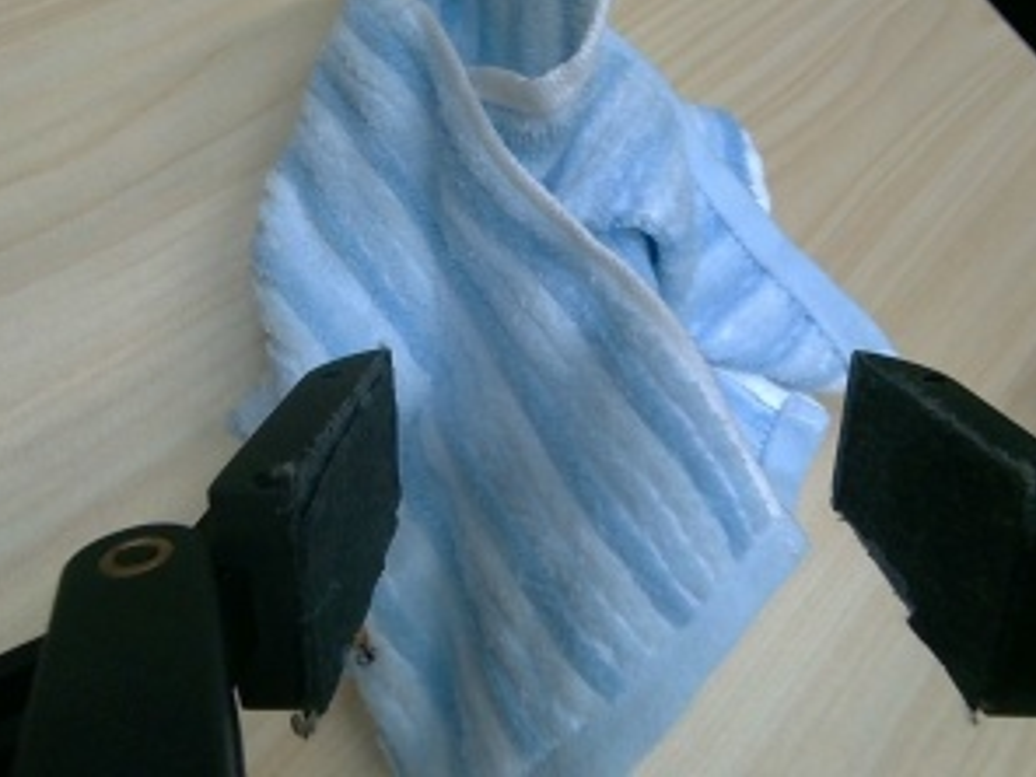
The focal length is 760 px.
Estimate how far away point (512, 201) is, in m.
0.153
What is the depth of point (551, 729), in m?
0.137
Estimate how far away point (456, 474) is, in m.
0.156
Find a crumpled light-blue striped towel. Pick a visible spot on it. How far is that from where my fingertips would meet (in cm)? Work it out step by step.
Where the fingertips would meet: at (618, 407), depth ~ 11.4 cm
Crumpled light-blue striped towel: at (565, 372), depth ~ 14.8 cm
Forward = object depth - fingertip depth = 14.8 - 11.4 = 3.4 cm
Right of the fingertips ~ -0.7 cm
Down from the fingertips ~ -0.5 cm
Total distance = sqrt(forward**2 + right**2 + down**2) = sqrt(3.4**2 + (-0.7)**2 + (-0.5)**2) = 3.5 cm
